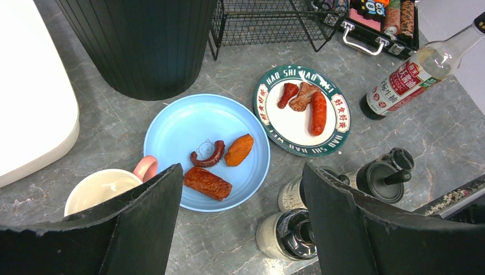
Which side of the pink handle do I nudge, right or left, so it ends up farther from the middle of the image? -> right
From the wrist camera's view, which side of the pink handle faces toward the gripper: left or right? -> right
